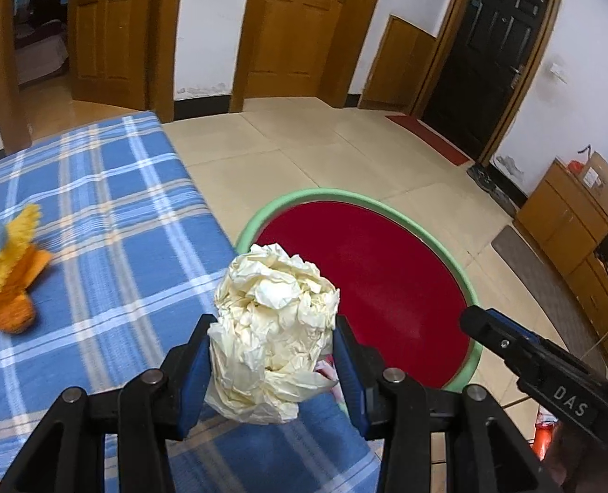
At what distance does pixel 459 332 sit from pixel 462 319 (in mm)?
113

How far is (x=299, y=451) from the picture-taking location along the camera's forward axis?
0.414 feet

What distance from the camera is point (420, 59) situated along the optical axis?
2076 mm

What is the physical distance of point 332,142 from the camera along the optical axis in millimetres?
1606

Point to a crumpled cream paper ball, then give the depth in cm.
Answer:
(276, 332), 9.9 cm

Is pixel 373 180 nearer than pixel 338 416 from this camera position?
No

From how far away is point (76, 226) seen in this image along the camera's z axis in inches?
6.88

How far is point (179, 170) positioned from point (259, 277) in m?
0.191

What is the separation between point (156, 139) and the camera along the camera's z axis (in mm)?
271

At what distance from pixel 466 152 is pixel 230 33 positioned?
7.318ft

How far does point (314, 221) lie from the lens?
31.9cm

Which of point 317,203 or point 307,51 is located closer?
point 317,203

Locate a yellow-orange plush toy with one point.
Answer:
(10,276)

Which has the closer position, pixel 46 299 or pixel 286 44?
pixel 46 299

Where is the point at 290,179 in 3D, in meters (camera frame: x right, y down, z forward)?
(-0.058, -0.298, 1.253)

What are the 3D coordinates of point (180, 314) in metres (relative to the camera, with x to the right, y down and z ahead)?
(-0.075, 0.042, 0.160)

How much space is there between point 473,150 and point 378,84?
41.71 inches

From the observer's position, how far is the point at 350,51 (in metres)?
1.750

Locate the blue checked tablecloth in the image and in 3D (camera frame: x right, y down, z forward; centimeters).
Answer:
[118, 229], at (-14.1, -1.3, 18.5)

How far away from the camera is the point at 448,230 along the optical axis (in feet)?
4.388
